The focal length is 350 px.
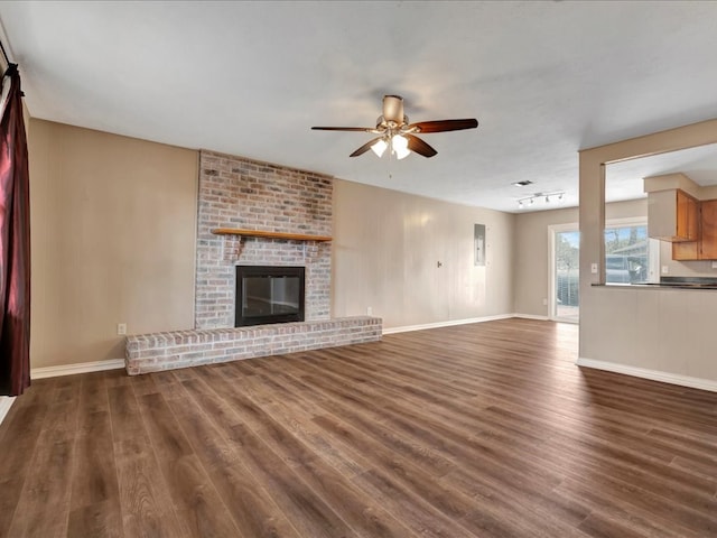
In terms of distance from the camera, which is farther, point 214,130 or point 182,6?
point 214,130

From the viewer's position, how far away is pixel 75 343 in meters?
3.62

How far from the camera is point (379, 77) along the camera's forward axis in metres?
2.65

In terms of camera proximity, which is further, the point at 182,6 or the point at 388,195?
the point at 388,195

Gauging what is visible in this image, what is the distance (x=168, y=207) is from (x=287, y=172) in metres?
1.65

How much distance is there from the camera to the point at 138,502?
1.60 m

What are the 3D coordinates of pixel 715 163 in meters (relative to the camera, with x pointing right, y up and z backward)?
(4.54, 1.35, -4.51)

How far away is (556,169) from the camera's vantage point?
4.98 m

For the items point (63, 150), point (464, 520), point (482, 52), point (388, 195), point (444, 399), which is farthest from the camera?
point (388, 195)

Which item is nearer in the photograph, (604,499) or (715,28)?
(604,499)

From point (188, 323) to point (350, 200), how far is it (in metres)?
3.02

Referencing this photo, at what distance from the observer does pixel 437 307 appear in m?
7.03

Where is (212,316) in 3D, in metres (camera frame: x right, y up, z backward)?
(-1.81, -0.59, -4.40)

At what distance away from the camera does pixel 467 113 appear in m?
3.25

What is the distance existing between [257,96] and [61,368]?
10.7 feet

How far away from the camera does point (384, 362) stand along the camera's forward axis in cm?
413

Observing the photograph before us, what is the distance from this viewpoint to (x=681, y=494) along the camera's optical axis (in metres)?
1.69

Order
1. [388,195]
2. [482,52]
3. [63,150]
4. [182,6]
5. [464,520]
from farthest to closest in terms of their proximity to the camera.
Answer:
[388,195] > [63,150] > [482,52] > [182,6] > [464,520]

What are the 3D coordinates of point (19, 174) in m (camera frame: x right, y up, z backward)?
(-2.21, 0.62, -2.31)

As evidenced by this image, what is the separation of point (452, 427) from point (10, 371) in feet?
9.04

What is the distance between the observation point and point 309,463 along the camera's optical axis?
193 cm

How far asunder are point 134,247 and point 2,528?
9.96ft

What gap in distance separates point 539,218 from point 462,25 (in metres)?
7.12
